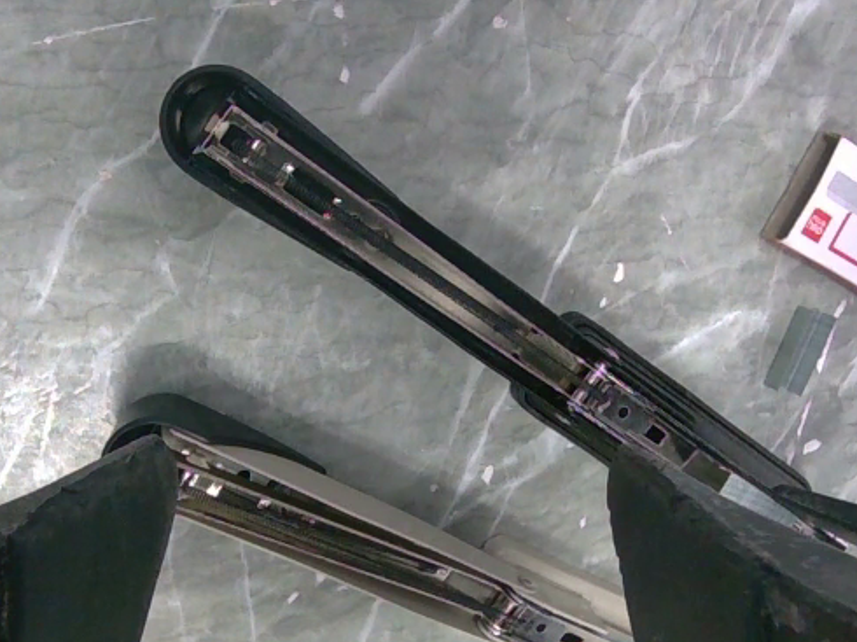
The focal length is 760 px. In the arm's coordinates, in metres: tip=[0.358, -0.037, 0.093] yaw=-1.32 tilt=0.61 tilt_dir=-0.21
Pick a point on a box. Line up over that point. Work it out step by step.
Box: pixel (856, 221)
Where the gripper would land: (313, 323)
Gap right in the image ≈ 0.188 m
Gap up in the image ≈ 0.026 m
Image right, in the arm's axes = (cos(yaw), sin(yaw)) = (cos(-1.32), sin(-1.32)) = (0.248, -0.969)
Image up, in the arm's axes = (-sin(yaw), cos(yaw)) = (0.969, 0.248)
Move = gap right * image right + gap up * image up = 0.188 * (0.248, -0.969) + 0.026 * (0.969, 0.248) = (0.072, -0.176) m
Goal = tip + move = (0.358, -0.037) + (0.072, -0.176) = (0.430, -0.213) m
Length of the move = sqrt(0.072^2 + (-0.176)^2) = 0.190 m
Lined up to begin with (within 0.02 m)? 0.190 >= 0.02, so no
